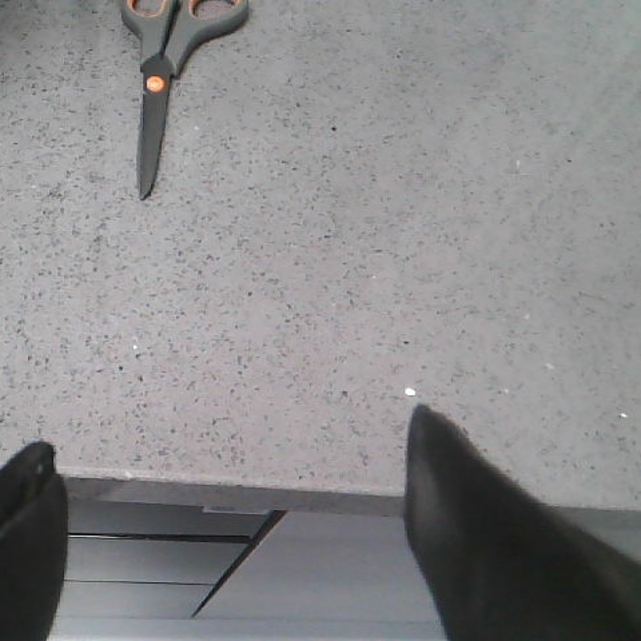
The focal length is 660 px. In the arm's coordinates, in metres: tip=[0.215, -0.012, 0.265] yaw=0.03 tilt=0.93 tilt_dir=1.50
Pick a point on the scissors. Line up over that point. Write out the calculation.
Scissors: at (170, 34)
Spot straight below the gripper: (193, 615)
Error right in the image ≈ -0.020 m
Error up in the image ≈ 0.327 m
Image right, in the arm's axes = (cos(yaw), sin(yaw)) = (cos(0.03), sin(0.03)) = (1.000, 0.030)
Image up, in the arm's axes = (-sin(yaw), cos(yaw)) = (-0.030, 1.000)
Move = error right × image right + error up × image up = -0.020 × (1.000, 0.030) + 0.327 × (-0.030, 1.000) = (-0.030, 0.326) m
Target = tip + move = (0.215, -0.012) + (-0.030, 0.326) = (0.185, 0.314) m
Distance to move = √((-0.030)² + 0.326²) = 0.327 m
Lined up already (within 0.02 m)? 0.327 ≥ 0.02, so no
